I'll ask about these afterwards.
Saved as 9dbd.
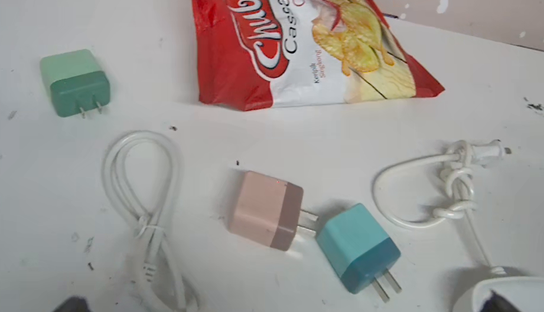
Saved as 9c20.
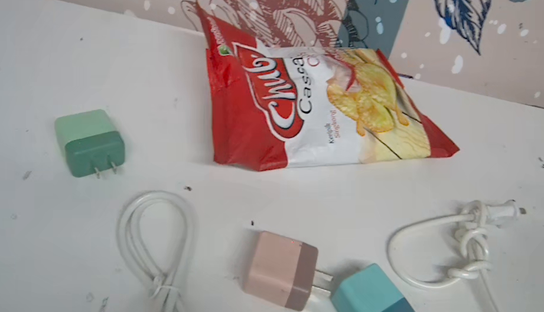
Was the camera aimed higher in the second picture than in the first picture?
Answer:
yes
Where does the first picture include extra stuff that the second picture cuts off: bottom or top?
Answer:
bottom
